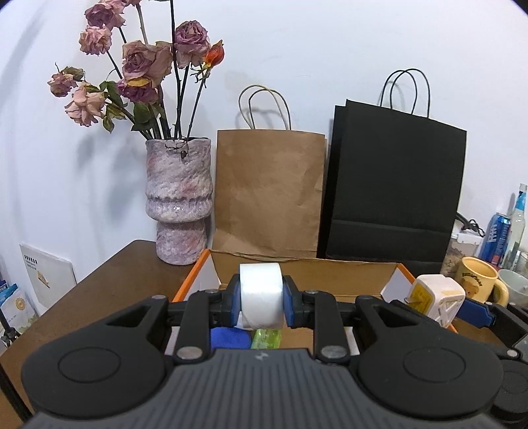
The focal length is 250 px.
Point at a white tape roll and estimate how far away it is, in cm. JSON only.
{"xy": [261, 280], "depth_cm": 12.4}
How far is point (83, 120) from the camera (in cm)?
28.8
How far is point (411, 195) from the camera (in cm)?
37.2
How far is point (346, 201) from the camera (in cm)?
39.1
